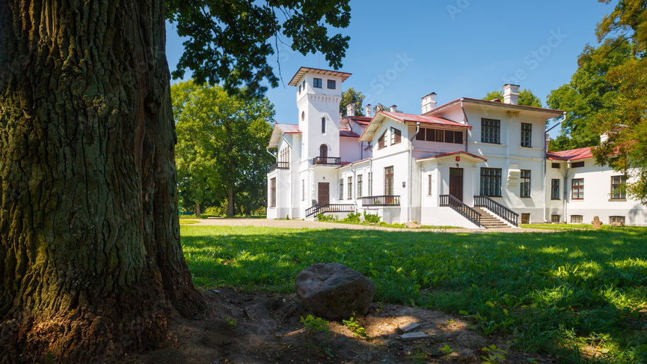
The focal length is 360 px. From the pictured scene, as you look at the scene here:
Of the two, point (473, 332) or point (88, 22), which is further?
point (473, 332)

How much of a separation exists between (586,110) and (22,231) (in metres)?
38.3

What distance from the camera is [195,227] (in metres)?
14.8

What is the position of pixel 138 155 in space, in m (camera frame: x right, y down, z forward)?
(-1.34, -0.19, 2.55)

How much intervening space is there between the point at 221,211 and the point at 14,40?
5453 cm

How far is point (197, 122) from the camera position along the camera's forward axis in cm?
3369

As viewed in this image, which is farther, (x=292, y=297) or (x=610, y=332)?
(x=292, y=297)

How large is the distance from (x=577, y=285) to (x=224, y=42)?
5974 millimetres

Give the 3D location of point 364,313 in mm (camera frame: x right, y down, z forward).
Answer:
(375, 1198, 3289)

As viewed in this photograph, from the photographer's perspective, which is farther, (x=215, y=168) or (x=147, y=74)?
(x=215, y=168)

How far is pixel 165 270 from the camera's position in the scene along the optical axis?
288cm

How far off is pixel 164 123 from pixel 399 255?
185 inches

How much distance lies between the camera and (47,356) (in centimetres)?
213

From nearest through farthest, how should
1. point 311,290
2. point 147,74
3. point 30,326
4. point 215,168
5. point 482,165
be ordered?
1. point 30,326
2. point 147,74
3. point 311,290
4. point 482,165
5. point 215,168

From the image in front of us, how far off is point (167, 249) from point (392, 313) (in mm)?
2112

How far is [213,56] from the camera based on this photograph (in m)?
6.04

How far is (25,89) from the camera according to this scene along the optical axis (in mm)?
2161

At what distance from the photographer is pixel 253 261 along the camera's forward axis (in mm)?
5689

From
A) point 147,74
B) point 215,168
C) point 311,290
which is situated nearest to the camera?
point 147,74

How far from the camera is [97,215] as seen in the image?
7.48ft

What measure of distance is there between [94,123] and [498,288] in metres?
4.21

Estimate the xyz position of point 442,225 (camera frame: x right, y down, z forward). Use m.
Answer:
(6.44, 2.37, 19.51)

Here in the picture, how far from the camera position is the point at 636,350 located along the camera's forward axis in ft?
8.10
